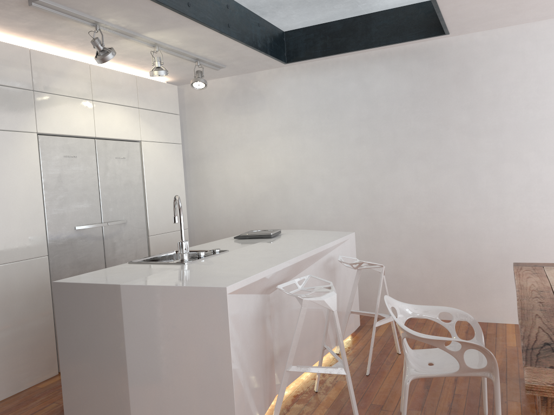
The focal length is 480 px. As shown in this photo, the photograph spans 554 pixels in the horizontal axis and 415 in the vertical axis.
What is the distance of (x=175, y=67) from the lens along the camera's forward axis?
4.60 m

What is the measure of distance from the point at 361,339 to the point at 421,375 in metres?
1.71

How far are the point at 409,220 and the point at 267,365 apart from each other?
7.35 feet

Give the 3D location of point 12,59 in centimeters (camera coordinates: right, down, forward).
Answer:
(-187, -104, 339)

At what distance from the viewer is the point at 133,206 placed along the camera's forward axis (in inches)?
175

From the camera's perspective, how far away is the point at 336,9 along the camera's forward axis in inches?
164

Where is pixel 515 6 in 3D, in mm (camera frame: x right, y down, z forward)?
(1734, -1463, 3482)

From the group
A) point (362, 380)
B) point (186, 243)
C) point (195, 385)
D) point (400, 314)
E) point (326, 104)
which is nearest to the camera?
point (195, 385)

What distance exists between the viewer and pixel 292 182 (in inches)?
193

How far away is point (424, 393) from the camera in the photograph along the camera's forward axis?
115 inches

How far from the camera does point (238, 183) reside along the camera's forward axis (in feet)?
17.0

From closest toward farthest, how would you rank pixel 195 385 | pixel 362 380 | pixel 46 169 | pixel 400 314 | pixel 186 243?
1. pixel 195 385
2. pixel 400 314
3. pixel 186 243
4. pixel 362 380
5. pixel 46 169

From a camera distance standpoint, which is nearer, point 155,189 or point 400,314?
point 400,314

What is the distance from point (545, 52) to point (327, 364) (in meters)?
3.01

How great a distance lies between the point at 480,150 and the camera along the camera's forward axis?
4125 millimetres

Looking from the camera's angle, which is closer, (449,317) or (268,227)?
(449,317)

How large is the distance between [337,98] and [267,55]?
2.61 ft

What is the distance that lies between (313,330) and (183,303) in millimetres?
1371

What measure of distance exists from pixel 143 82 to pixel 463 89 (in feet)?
9.66

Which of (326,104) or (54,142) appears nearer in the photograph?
(54,142)

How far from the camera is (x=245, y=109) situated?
5.07 m

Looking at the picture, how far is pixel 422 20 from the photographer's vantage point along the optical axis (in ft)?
13.5

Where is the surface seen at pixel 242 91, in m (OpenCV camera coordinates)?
(-0.36, -1.23, 5.06)
